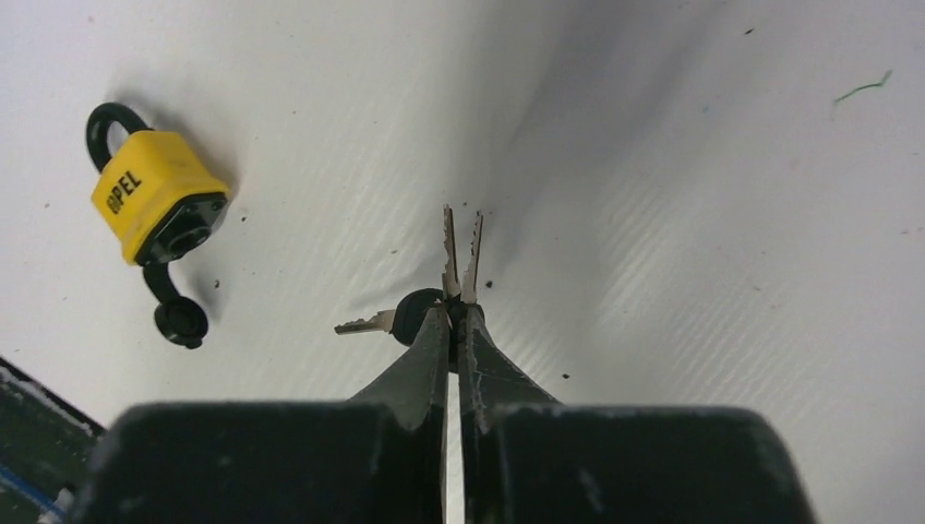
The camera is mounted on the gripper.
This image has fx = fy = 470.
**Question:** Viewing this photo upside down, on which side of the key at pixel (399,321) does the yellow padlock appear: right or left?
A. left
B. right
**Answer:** B

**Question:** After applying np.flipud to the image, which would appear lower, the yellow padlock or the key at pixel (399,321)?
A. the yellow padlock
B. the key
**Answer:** A

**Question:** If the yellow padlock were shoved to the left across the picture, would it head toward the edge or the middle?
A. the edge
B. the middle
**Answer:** A

